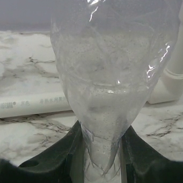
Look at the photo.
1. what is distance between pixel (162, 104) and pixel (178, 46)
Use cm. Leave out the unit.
8.7
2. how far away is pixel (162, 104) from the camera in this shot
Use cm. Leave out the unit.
27.7
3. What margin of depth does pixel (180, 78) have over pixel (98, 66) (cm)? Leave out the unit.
11.5
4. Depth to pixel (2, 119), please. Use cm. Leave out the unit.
27.1
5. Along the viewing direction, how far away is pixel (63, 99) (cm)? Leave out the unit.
25.6
